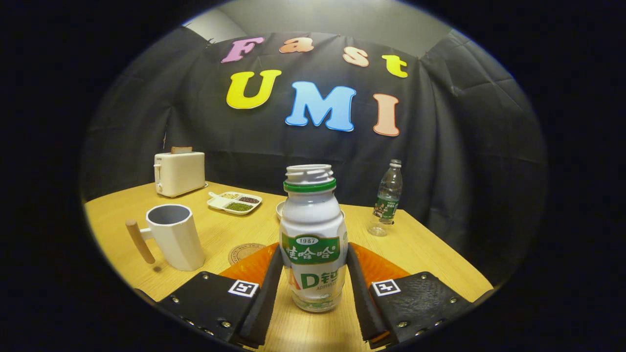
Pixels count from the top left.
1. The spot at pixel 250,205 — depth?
43.3 centimetres.
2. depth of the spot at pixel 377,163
80.4 centimetres.
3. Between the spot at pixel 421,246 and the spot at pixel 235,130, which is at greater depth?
The spot at pixel 235,130.
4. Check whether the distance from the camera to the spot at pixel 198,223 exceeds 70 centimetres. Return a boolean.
False
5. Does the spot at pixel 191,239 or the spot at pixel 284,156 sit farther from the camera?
The spot at pixel 284,156.
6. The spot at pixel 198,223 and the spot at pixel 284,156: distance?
57.0 centimetres.
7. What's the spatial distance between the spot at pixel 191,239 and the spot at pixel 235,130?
79.5 centimetres.
